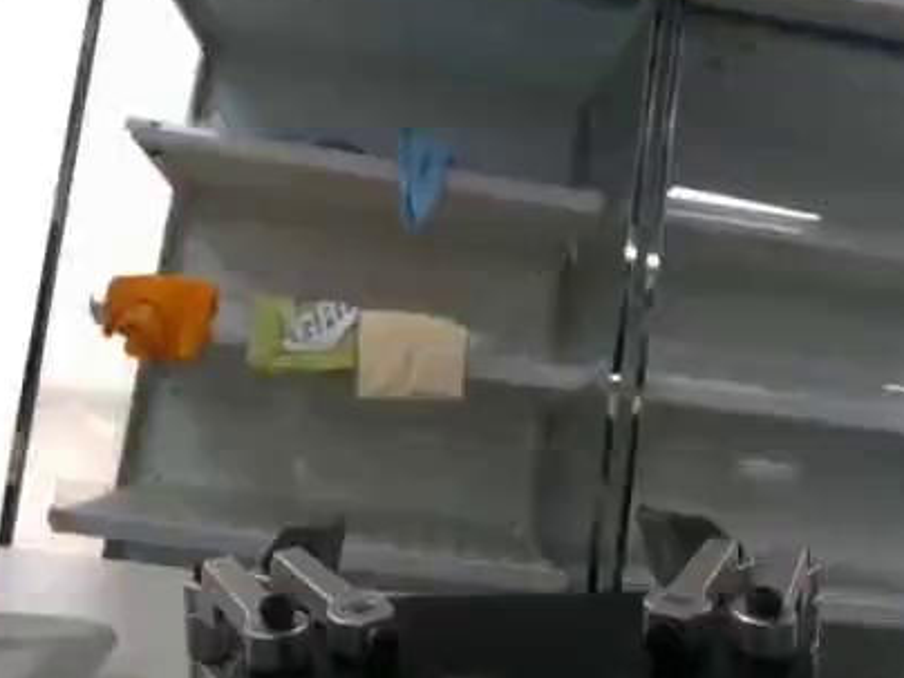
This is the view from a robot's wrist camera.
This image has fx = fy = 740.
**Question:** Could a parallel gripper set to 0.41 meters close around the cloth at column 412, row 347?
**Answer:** yes

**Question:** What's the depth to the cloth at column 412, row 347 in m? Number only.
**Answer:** 1.3

